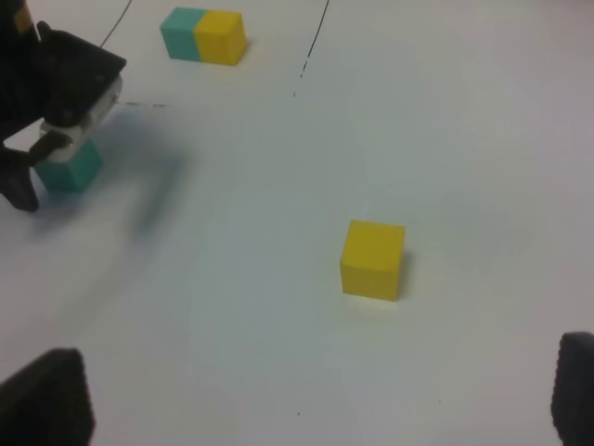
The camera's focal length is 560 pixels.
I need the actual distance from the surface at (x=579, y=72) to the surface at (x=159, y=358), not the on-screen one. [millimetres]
Approximately 456 millimetres
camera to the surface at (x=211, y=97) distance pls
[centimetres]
Approximately 57.3 centimetres
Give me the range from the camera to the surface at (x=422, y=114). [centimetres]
Approximately 52.5 centimetres
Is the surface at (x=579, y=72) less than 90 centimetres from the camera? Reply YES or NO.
YES
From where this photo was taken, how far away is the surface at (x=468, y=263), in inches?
Approximately 16.5 inches
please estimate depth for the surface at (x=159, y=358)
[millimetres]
Approximately 395 millimetres
